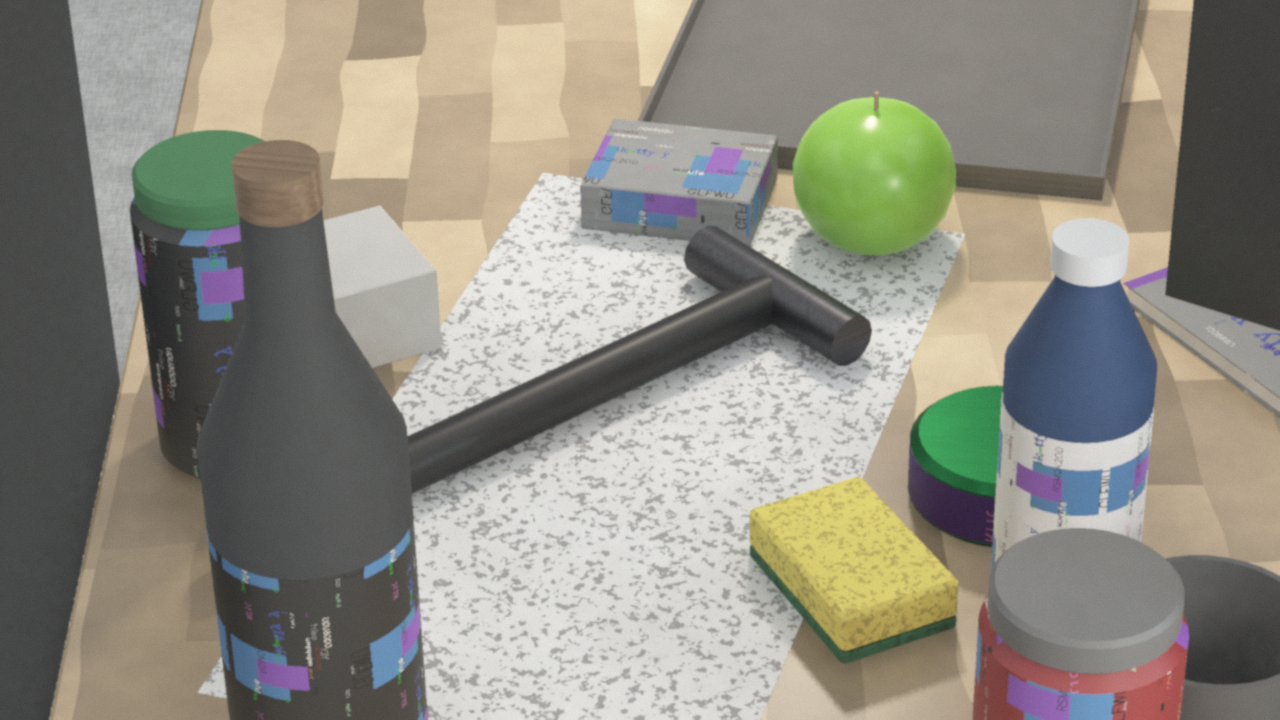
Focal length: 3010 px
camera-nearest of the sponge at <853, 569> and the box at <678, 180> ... the sponge
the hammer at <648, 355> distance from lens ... 1.43 m
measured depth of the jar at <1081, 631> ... 1.06 m
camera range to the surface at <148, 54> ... 3.54 m
